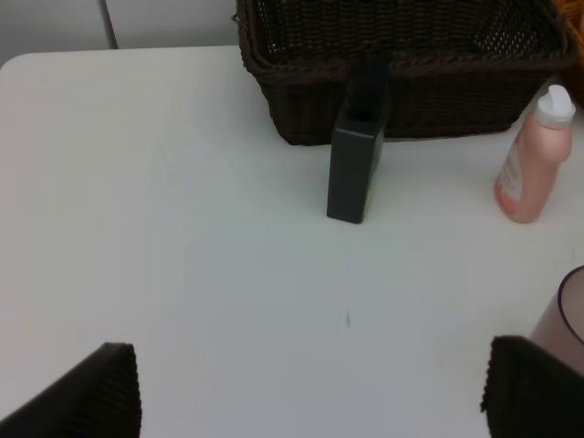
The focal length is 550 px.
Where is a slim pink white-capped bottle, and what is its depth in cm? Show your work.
Position in the image: (528, 174)
Opposite edges: (514, 142), (560, 164)
Size in the image = √((560 - 514)² + (164 - 142)²) = 51 px
True size ≈ 4.2 cm
Distance from the camera = focal length × true size / size in the image = 550 × 4.2 / 51 = 45.3 cm
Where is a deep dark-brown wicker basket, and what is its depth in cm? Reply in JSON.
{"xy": [438, 101], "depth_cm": 51.1}
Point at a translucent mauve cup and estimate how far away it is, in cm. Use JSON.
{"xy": [570, 311], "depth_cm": 34.4}
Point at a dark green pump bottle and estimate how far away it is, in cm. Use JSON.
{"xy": [355, 174], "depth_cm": 43.6}
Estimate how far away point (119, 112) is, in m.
0.578
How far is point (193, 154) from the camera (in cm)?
54.0
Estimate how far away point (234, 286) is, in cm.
44.2
